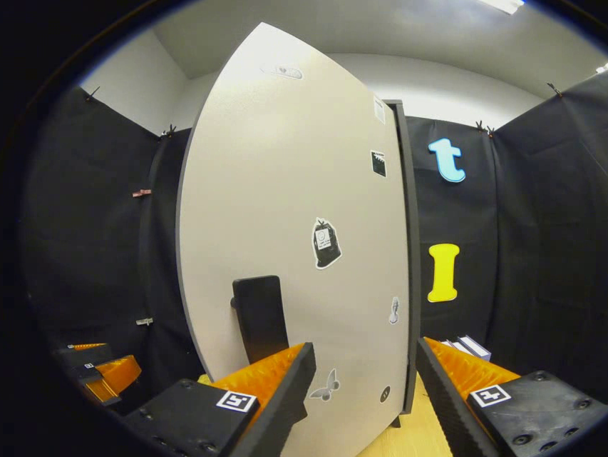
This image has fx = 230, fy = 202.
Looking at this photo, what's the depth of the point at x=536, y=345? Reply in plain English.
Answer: Relative to the camera, the point at x=536, y=345 sits at a depth of 119 mm.
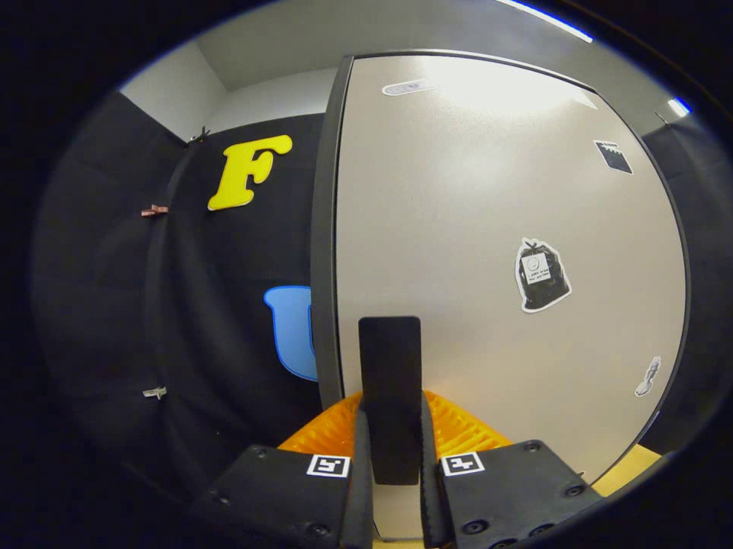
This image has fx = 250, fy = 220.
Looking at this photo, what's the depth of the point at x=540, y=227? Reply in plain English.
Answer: Relative to the camera, the point at x=540, y=227 sits at a depth of 134 mm.
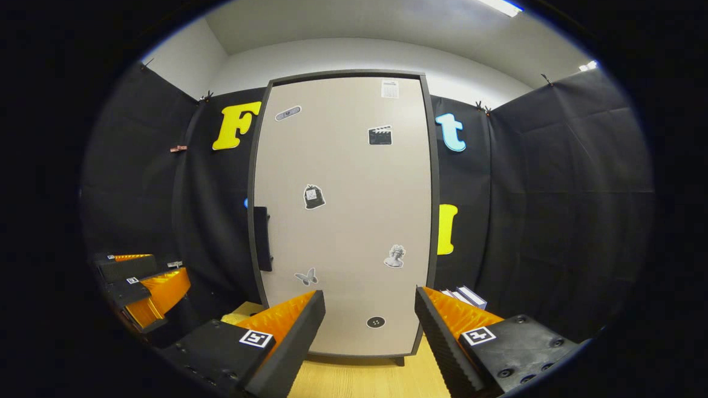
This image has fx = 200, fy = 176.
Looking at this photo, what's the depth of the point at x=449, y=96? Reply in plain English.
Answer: Relative to the camera, the point at x=449, y=96 sits at a depth of 843 mm.
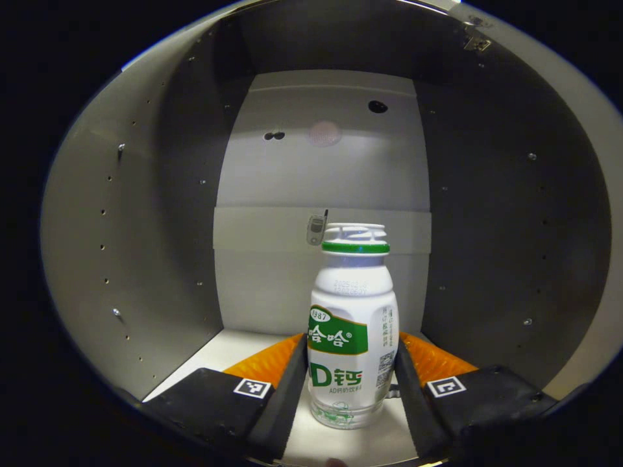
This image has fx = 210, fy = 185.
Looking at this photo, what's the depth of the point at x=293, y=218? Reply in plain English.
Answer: Relative to the camera, the point at x=293, y=218 sits at a depth of 308 mm.
